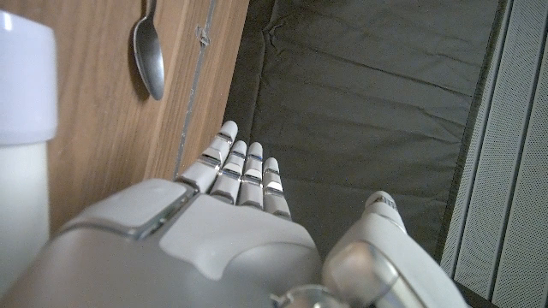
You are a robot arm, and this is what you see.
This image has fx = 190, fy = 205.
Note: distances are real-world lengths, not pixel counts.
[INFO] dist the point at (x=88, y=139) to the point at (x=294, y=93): 522 millimetres
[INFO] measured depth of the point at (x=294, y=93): 591 millimetres
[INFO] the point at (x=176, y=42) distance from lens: 223 millimetres
